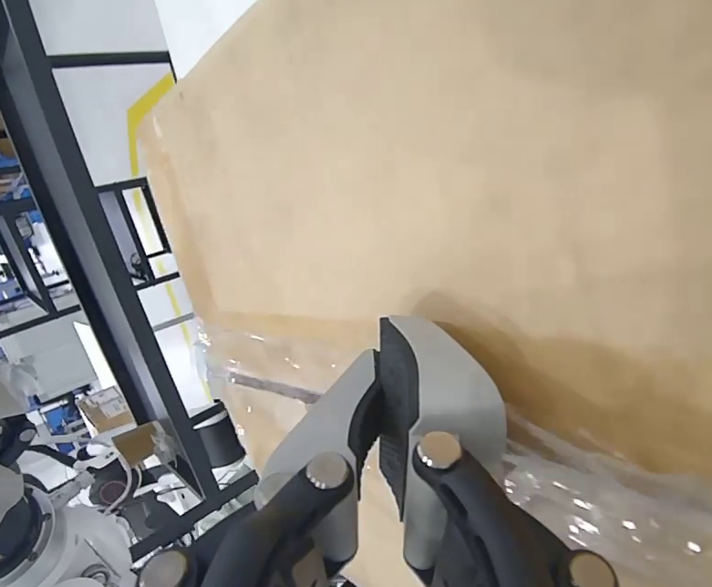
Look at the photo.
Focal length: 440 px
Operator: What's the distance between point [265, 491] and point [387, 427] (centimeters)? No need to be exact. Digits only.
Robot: 3
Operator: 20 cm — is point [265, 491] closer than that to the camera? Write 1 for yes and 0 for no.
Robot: 1
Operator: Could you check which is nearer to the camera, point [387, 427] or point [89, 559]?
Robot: point [387, 427]
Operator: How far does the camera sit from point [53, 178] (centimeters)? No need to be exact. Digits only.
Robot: 70
